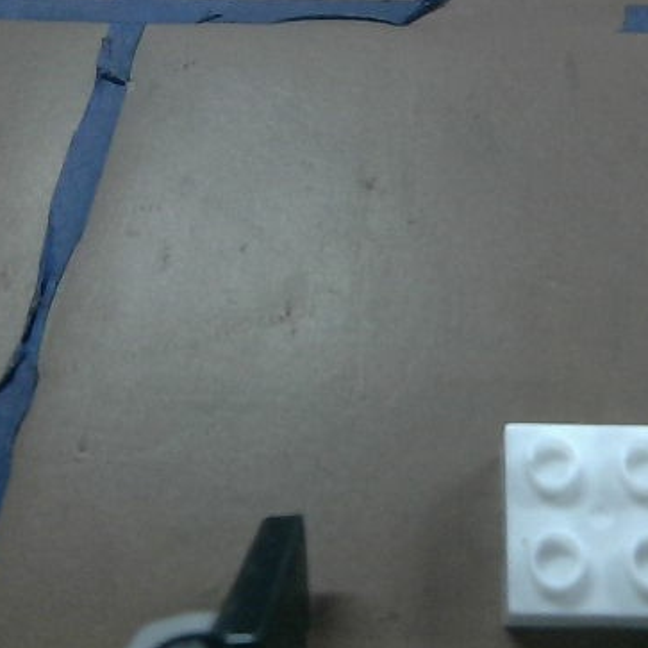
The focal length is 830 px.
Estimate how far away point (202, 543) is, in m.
0.160
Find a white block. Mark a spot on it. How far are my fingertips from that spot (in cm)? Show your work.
Where the fingertips would meet: at (502, 549), depth ~ 16.0 cm
White block: at (602, 554), depth ~ 14.0 cm
Forward = object depth - fingertip depth = 14.0 - 16.0 = -2.0 cm
Right of the fingertips ~ 1.6 cm
Down from the fingertips ~ -0.6 cm
Straight-line distance = sqrt(forward**2 + right**2 + down**2) = sqrt((-2.0)**2 + 1.6**2 + (-0.6)**2) = 2.6 cm
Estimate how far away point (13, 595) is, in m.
0.156
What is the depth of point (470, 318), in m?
0.183
